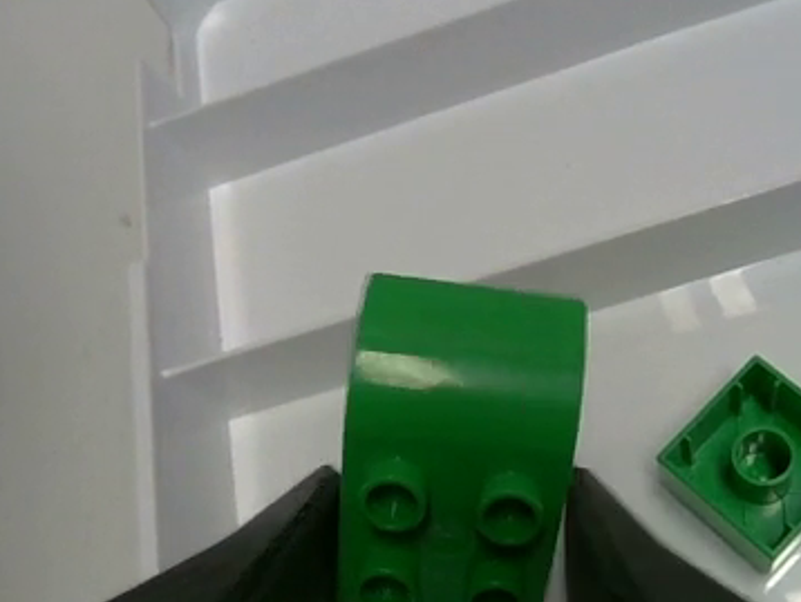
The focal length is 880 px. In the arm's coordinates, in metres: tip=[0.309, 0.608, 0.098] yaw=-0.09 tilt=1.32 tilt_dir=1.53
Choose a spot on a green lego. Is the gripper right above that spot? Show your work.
Green lego: pixel (459, 401)
Where the gripper would land: (453, 488)
Offset right in the picture ≈ 0.009 m
Offset up in the picture ≈ 0.002 m
Picture right, in the arm's axes = (cos(yaw), sin(yaw)) = (cos(-0.09), sin(-0.09)) = (0.996, -0.090)
Picture up, in the arm's axes = (-sin(yaw), cos(yaw)) = (0.090, 0.996)
Move = offset right × picture right + offset up × picture up = 0.009 × (0.996, -0.090) + 0.002 × (0.090, 0.996) = (0.009, 0.001) m
Target = tip + move = (0.309, 0.608) + (0.009, 0.001) = (0.318, 0.609) m
Distance to move = √(0.009² + 0.001²) = 0.009 m
Lined up (within 0.02 m)? 0.009 < 0.02, so yes
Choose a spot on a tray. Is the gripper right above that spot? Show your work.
Tray: pixel (781, 110)
Where the gripper would land: (453, 488)
Offset right in the picture ≈ 0.073 m
Offset up in the picture ≈ 0.121 m
Picture right, in the arm's axes = (cos(yaw), sin(yaw)) = (cos(-0.09), sin(-0.09)) = (0.996, -0.090)
Picture up, in the arm's axes = (-sin(yaw), cos(yaw)) = (0.090, 0.996)
Move = offset right × picture right + offset up × picture up = 0.073 × (0.996, -0.090) + 0.121 × (0.090, 0.996) = (0.084, 0.114) m
Target = tip + move = (0.309, 0.608) + (0.084, 0.114) = (0.393, 0.722) m
Distance to move = √(0.084² + 0.114²) = 0.142 m
Lined up (within 0.02 m)? 0.142 ≥ 0.02, so no
